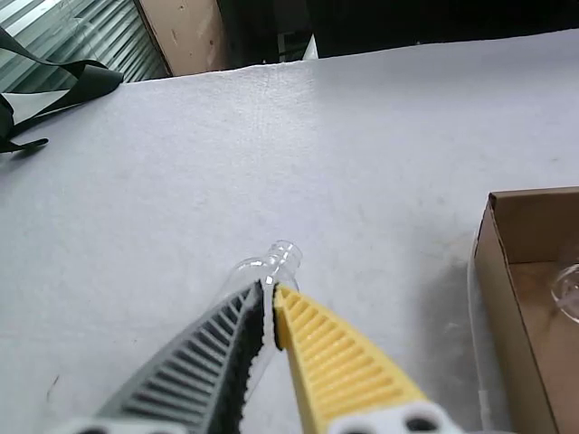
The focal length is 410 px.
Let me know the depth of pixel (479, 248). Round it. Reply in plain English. Its depth is about 22 centimeters.
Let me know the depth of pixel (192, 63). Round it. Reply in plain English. Its depth is about 117 centimeters.
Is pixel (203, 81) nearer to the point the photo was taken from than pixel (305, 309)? no
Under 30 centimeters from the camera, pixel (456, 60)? no
